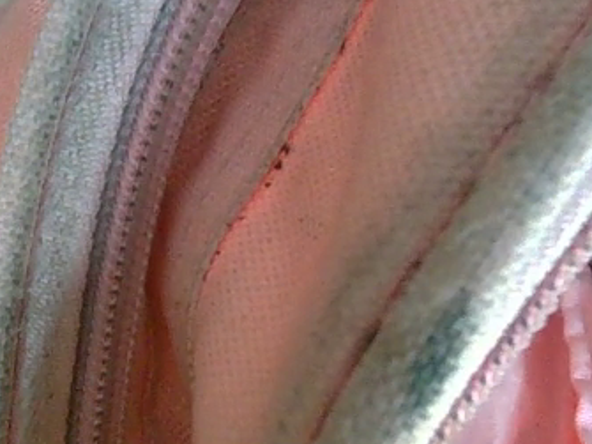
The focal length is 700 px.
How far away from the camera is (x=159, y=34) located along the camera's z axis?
87 millimetres

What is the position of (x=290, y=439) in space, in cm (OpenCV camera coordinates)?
(-0.1, 2.0, 6.4)

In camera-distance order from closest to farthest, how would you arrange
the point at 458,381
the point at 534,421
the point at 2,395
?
the point at 458,381 → the point at 2,395 → the point at 534,421

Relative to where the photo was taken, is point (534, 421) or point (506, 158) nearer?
point (506, 158)

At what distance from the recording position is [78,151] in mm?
85

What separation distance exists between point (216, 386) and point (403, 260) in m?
0.03

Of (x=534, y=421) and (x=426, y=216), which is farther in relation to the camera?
(x=534, y=421)

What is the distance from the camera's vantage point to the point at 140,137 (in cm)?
8.8

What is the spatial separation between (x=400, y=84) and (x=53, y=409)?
2.25 inches

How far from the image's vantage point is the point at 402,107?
7.1 cm

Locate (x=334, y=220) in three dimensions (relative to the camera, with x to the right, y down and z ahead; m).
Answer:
(0.004, 0.000, 0.073)

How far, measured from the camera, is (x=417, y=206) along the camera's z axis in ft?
0.21

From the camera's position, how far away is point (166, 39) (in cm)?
8.7

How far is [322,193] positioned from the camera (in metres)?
0.08

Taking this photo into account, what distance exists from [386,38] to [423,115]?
0.040 feet

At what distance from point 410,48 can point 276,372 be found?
0.04 metres

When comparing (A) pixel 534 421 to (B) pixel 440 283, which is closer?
(B) pixel 440 283

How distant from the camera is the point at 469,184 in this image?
0.06 m

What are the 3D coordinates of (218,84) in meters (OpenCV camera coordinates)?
(-0.010, -0.018, 0.092)

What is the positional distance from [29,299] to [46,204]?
0.039 feet

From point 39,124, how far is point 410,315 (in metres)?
0.05

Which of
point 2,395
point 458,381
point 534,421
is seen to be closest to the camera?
point 458,381

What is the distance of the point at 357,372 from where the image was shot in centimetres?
6.2
